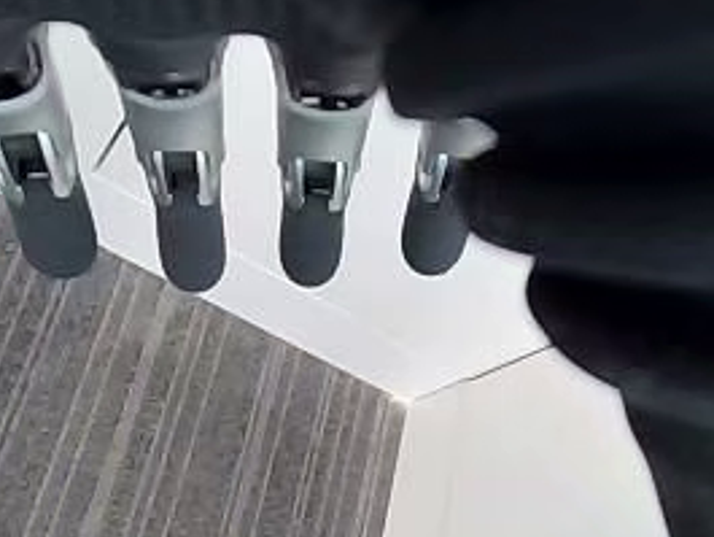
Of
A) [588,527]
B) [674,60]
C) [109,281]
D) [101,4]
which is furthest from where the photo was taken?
[109,281]

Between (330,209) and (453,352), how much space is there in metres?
0.58

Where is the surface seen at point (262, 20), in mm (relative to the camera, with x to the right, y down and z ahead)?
(-8, -22, 77)

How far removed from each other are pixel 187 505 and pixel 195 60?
1.877 feet

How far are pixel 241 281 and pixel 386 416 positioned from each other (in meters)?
0.20

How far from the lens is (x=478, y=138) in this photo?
122mm

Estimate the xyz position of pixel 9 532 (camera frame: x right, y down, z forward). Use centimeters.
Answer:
(-24.4, 18.6, 56.8)

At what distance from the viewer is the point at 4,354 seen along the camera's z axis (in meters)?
0.61

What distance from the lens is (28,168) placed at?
138mm

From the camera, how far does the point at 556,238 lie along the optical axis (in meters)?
0.06

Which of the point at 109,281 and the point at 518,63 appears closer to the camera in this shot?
the point at 518,63

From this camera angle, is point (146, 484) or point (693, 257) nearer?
point (693, 257)

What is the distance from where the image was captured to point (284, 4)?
72 mm

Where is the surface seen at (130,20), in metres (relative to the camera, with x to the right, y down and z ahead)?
(-0.020, -0.021, 0.075)

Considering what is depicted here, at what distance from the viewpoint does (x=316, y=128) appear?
5.98 inches

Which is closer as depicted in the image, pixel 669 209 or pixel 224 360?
pixel 669 209

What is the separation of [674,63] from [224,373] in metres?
0.68

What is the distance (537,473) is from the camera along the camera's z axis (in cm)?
61.8

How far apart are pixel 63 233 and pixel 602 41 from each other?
0.13 metres

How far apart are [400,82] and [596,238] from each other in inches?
0.75

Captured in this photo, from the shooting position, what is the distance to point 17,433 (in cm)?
59.6

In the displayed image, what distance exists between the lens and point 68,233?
0.16 metres

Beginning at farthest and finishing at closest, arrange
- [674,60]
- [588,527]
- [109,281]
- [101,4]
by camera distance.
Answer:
[109,281] → [588,527] → [101,4] → [674,60]
